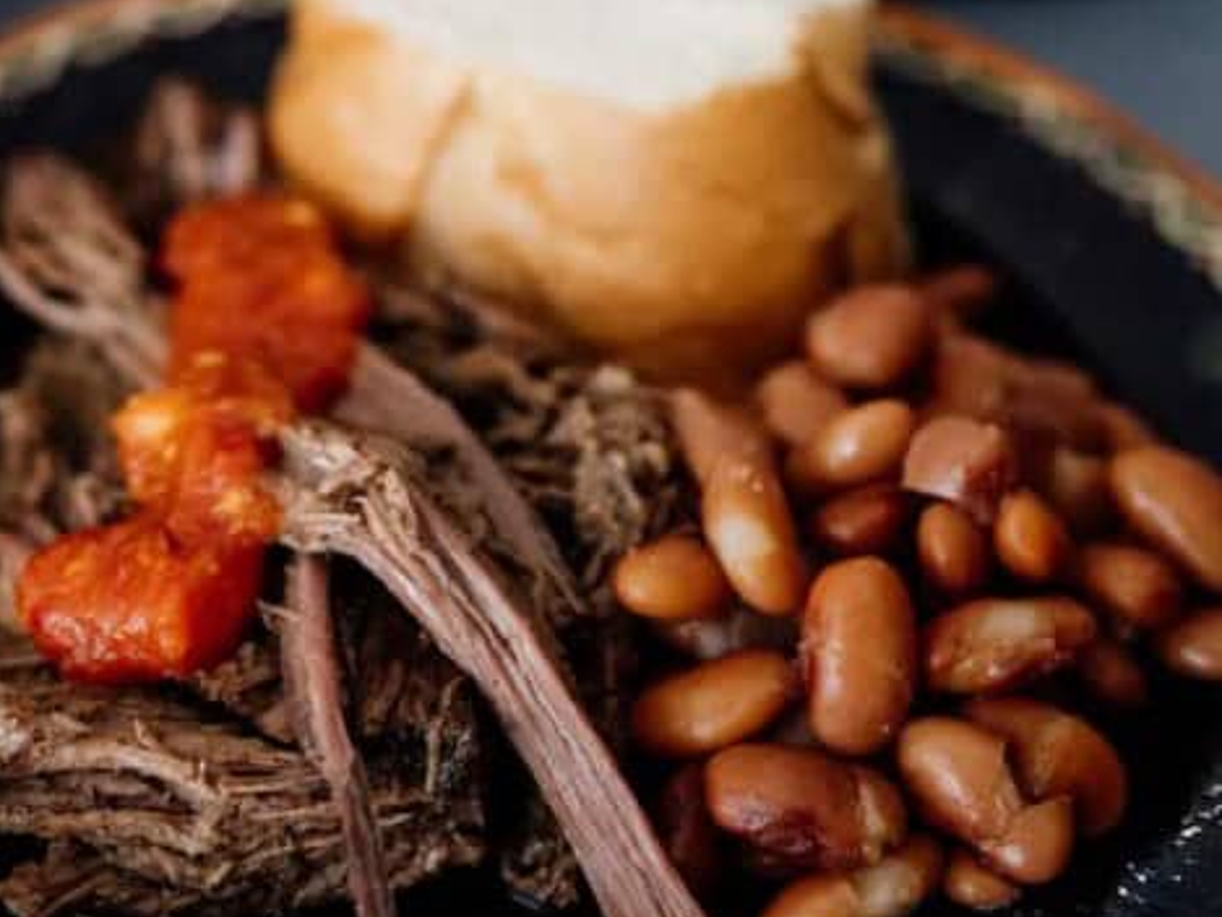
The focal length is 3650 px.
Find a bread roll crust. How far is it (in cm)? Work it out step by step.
Pixel: (603, 186)
Edge pixels: (269, 123), (905, 243)
Span in the image = √((905 - 269)² + (243 - 123)²) = 647 px
Actual span ≈ 8.0 cm
Depth = focal length × actual span / span in the image = 3650 × 8.0 / 647 = 45.1 cm
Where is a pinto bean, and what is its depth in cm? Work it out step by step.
Pixel: (743, 506)
Edge pixels: (691, 392), (788, 613)
Span in the image = √((788 - 691)² + (613 - 392)²) = 241 px
Actual span ≈ 2.6 cm
Depth = focal length × actual span / span in the image = 3650 × 2.6 / 241 = 39.4 cm
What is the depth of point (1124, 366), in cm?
44.0
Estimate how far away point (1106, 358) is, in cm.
44.1
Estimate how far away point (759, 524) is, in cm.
39.5
